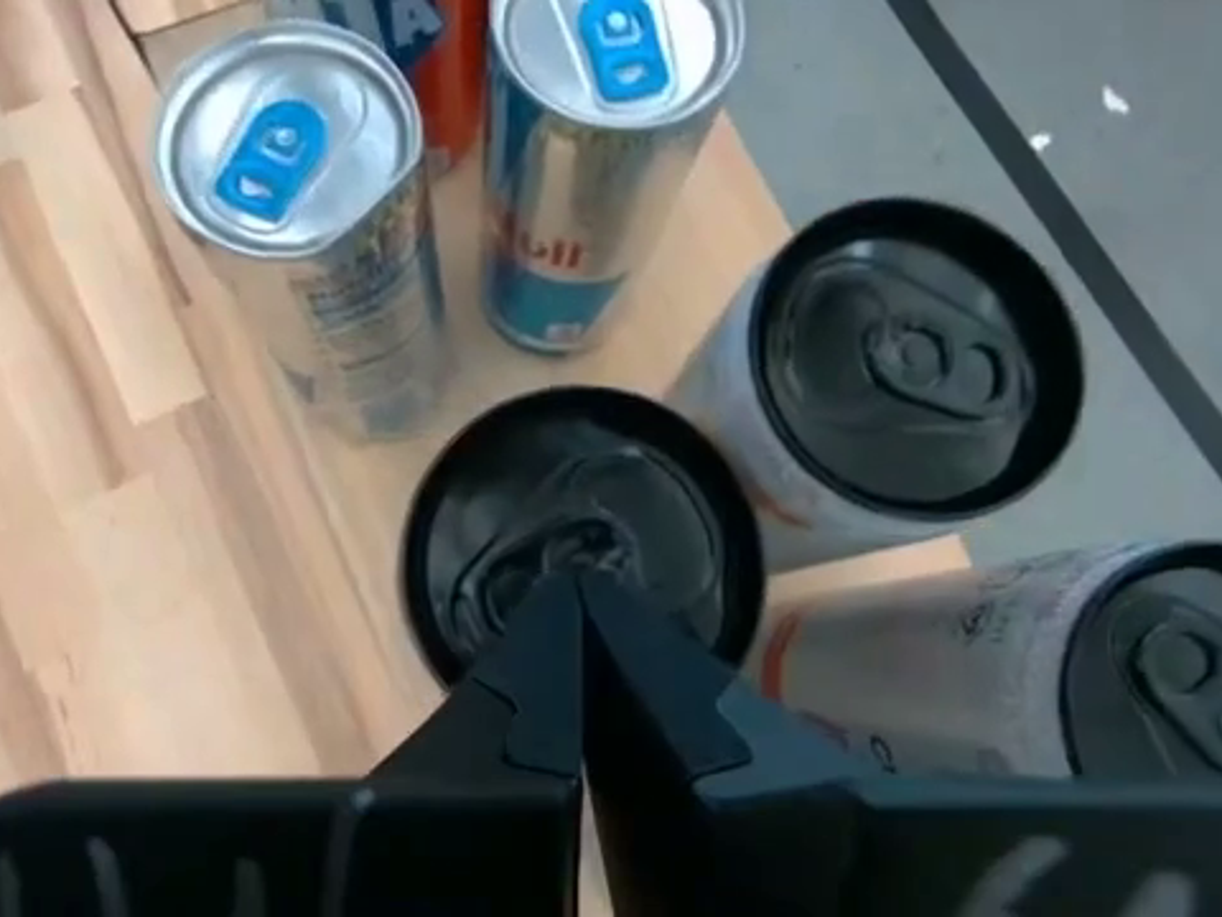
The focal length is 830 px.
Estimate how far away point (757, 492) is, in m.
0.137
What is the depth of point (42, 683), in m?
0.401
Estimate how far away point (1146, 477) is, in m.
1.332
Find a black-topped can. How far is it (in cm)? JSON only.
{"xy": [877, 385], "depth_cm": 13.4}
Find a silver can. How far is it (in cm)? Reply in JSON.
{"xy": [288, 131], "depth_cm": 16.0}
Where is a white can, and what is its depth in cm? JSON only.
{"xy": [1118, 661], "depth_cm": 12.7}
